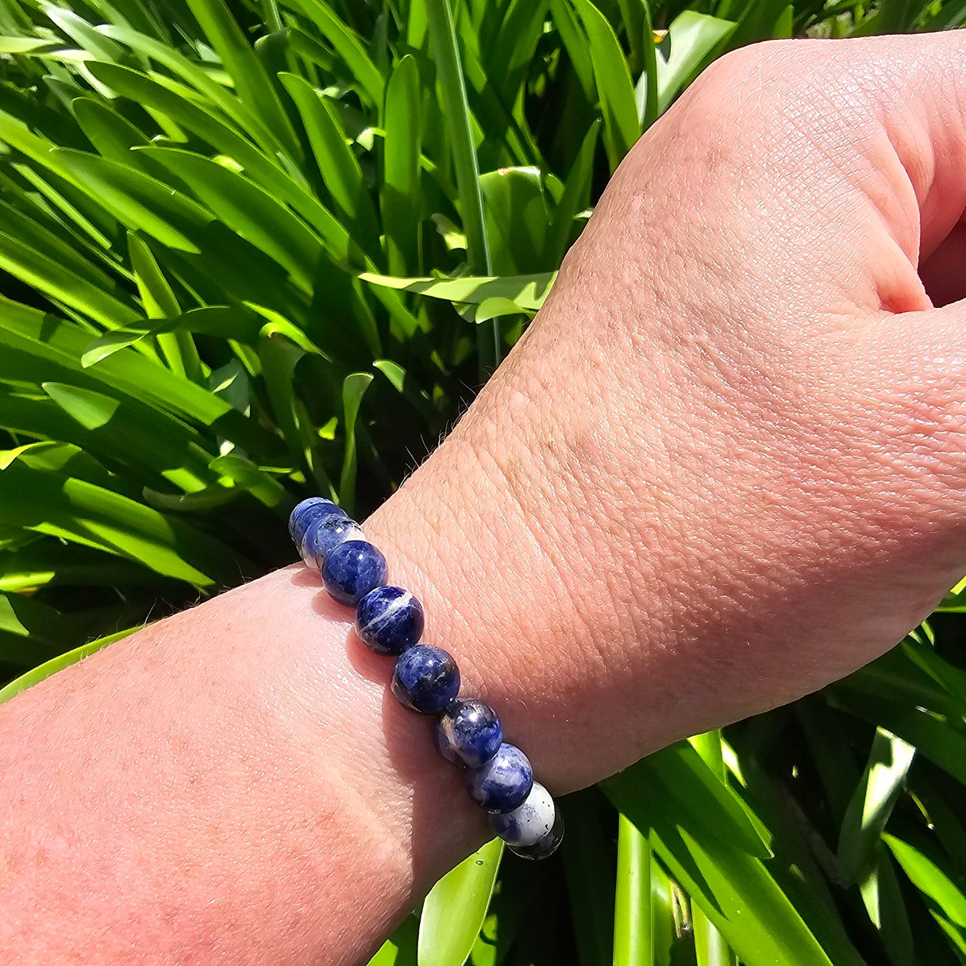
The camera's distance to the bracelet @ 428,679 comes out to 0.163m.
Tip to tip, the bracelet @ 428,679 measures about 0.070m.
